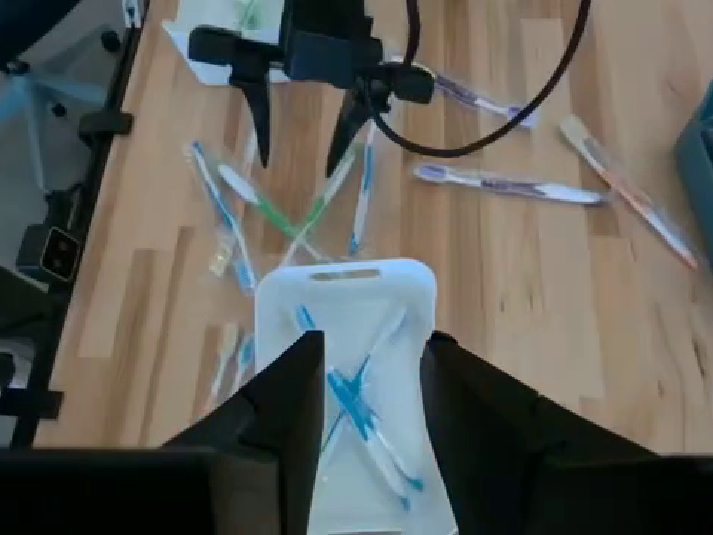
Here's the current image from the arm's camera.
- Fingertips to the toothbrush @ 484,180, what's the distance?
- About 40.7 cm from the toothbrush @ 484,180.
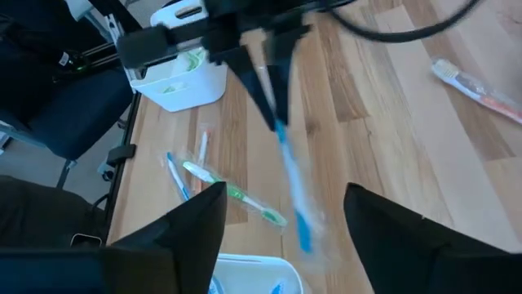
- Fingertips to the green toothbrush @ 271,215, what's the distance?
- About 22.6 cm from the green toothbrush @ 271,215.
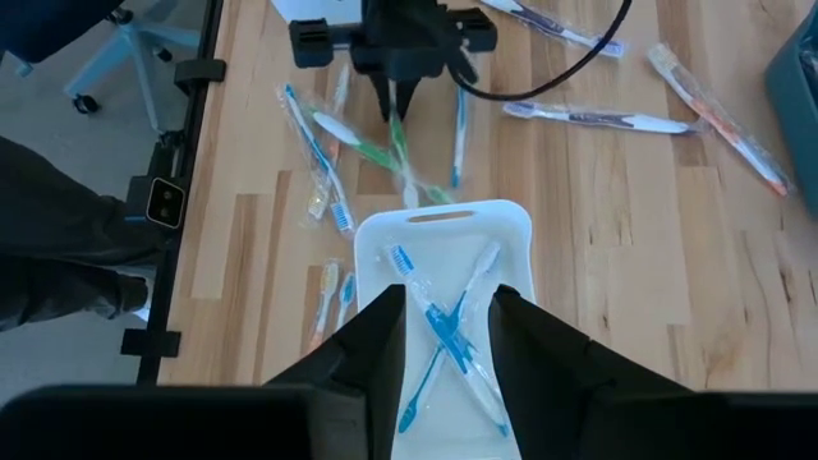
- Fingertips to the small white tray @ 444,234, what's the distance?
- About 27.1 cm from the small white tray @ 444,234.
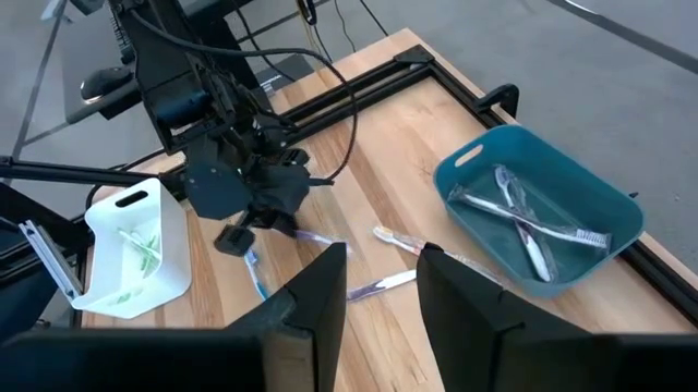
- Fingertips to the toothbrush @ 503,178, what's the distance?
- About 44.2 cm from the toothbrush @ 503,178.
